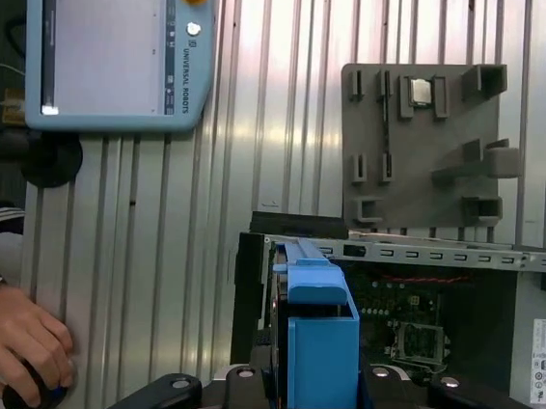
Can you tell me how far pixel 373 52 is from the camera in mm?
510

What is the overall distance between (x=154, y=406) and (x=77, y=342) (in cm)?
47.7

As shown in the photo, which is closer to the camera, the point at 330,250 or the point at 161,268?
the point at 330,250

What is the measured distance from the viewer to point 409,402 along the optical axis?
0.313 ft

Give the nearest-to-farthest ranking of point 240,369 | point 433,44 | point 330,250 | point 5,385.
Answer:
1. point 240,369
2. point 330,250
3. point 5,385
4. point 433,44

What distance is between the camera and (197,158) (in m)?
0.510

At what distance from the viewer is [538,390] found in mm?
346

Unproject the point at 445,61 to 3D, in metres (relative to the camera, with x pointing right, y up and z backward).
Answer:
(0.235, 0.195, -0.511)

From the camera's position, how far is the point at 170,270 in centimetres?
50.3

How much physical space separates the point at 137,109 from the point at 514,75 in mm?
505

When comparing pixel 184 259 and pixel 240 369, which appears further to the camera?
pixel 184 259

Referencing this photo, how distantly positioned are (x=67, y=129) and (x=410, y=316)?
490mm

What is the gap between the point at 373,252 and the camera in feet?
1.083

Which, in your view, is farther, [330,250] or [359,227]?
[359,227]

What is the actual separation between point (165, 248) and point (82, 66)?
25.0 centimetres

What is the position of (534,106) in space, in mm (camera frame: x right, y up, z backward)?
(361, 135, -512)

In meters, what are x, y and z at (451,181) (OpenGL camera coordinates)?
(0.238, 0.030, -0.501)

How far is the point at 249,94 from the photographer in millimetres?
508

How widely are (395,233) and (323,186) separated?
0.375 ft

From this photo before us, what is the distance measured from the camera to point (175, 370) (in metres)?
0.500

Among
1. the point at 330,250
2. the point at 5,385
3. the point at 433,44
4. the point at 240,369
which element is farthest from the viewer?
the point at 433,44

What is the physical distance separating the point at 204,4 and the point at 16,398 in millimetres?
516

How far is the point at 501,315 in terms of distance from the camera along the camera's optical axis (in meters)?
0.368
